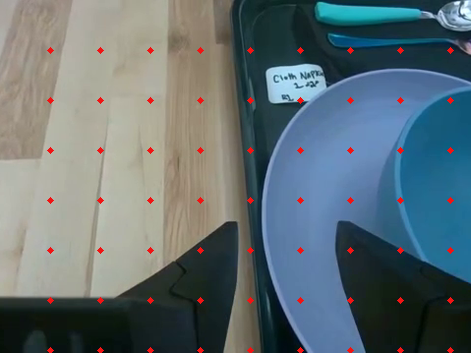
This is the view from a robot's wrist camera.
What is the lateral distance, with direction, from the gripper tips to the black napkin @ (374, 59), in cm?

Roughly 9.8 cm to the right.

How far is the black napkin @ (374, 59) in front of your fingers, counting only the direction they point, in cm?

I'd say 22.1 cm.

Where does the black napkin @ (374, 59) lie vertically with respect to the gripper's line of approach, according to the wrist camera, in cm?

Should be 5.5 cm up.

